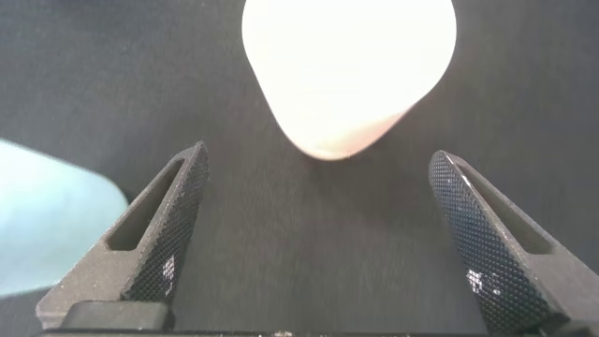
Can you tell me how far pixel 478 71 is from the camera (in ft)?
0.717

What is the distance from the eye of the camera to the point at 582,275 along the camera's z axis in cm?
7.4

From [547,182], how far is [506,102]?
0.060m

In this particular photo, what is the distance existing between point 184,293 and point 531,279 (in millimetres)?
177

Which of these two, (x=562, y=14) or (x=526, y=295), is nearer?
(x=526, y=295)

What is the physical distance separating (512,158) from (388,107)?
152mm

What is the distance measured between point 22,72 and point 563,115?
392 mm

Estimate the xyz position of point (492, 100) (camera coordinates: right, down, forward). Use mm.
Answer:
(138, -50, 213)

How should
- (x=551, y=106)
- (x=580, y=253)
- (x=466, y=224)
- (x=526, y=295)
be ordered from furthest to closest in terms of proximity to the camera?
(x=551, y=106)
(x=580, y=253)
(x=466, y=224)
(x=526, y=295)

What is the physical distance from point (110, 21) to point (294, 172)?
188mm

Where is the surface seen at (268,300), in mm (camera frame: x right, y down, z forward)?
(-18, 78, 184)

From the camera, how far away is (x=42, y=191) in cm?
12.7

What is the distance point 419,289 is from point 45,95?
290 mm

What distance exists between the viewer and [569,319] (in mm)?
63

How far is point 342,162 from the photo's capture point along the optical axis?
204mm

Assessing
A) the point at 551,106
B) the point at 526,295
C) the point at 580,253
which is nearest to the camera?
the point at 526,295

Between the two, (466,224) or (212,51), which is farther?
(212,51)

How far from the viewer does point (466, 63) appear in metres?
0.220

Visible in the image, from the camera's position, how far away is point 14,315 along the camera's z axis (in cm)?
18.4

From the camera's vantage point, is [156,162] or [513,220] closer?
[513,220]

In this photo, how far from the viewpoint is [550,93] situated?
21.3 cm

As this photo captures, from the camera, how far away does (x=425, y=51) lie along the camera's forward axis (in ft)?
0.348

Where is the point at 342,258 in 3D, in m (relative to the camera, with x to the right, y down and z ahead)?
(0.028, 0.054, 0.189)
